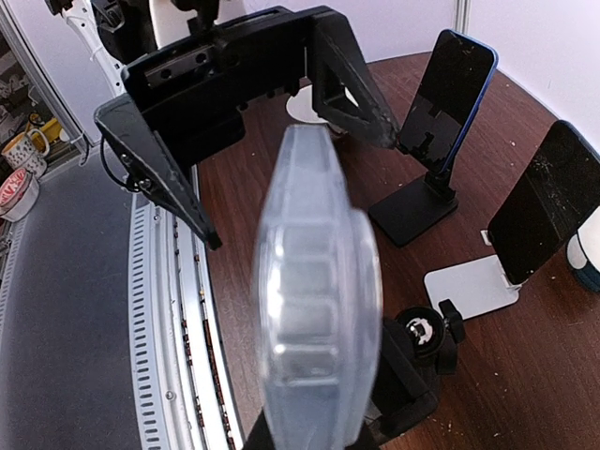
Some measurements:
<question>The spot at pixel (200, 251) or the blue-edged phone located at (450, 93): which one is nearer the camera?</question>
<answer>the blue-edged phone located at (450, 93)</answer>
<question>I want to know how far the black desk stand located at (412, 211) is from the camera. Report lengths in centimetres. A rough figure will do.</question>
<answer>approx. 40 cm</answer>
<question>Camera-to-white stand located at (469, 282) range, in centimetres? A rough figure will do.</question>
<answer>approx. 33 cm</answer>
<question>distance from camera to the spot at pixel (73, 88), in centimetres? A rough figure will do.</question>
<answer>approx. 53 cm</answer>
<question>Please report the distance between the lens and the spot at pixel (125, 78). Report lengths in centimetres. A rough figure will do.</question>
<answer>approx. 13 cm</answer>
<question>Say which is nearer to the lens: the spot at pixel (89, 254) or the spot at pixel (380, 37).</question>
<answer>the spot at pixel (89, 254)</answer>
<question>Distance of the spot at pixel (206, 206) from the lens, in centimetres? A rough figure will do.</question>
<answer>approx. 47 cm</answer>
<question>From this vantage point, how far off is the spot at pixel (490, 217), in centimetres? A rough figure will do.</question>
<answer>approx. 38 cm</answer>
